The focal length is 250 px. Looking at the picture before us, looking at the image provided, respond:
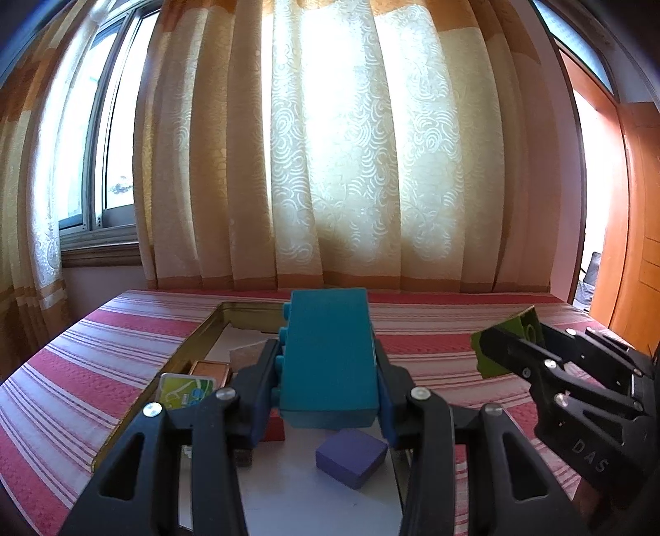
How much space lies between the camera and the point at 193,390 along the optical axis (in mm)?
166

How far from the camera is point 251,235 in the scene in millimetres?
467

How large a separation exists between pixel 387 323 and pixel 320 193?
11.23 inches

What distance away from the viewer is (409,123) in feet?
1.374

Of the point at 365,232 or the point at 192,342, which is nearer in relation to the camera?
the point at 192,342

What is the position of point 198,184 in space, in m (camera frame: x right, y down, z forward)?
(-0.240, -0.189, 0.419)

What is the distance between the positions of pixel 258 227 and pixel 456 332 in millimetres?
400

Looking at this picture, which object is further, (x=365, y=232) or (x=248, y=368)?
(x=365, y=232)

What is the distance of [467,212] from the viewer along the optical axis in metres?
0.486

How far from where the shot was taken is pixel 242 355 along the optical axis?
9.18 inches

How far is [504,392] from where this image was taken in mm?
217

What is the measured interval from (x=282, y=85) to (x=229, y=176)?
0.199m

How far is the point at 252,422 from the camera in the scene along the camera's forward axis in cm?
6.9

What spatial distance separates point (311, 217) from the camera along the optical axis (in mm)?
454

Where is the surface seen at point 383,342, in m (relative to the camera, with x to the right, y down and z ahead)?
(0.085, 0.084, 0.341)

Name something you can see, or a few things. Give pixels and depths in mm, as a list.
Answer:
- brown box (209, 370): 229 mm
- green card box (185, 391): 162 mm
- teal building brick (328, 354): 102 mm
- gold tin tray (187, 356): 228 mm
- purple block (350, 457): 140 mm

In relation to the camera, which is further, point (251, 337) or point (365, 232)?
point (365, 232)

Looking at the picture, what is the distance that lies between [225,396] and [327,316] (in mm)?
59
